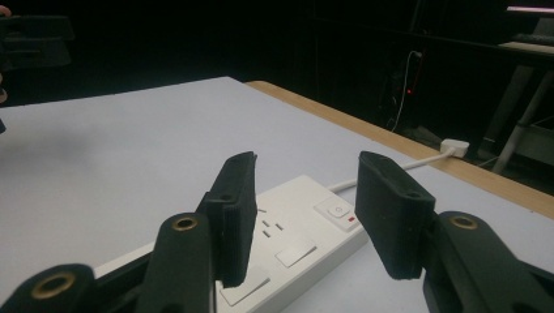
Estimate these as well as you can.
What's the extra depth of the point at x=390, y=133 beyond the power strip at x=288, y=240?
1. 285 millimetres 2. 561 millimetres
Answer:
1. 285 millimetres
What's the extra depth of the point at x=238, y=25 beyond the point at x=41, y=136?
1. 408 millimetres 2. 734 millimetres
Answer:
2. 734 millimetres
What's the extra depth of the point at x=51, y=77 beyond the point at x=527, y=257?
1. 441 millimetres 2. 229 millimetres
Answer:
1. 441 millimetres
What's the distance from my viewpoint to the point at x=303, y=214?
1. 116 millimetres 2. 1071 millimetres 3. 243 millimetres 4. 511 millimetres
Answer:
3. 243 millimetres
The point at x=520, y=98 is how far from the camera?
1. 1632 millimetres 2. 994 millimetres
Answer:
1. 1632 millimetres
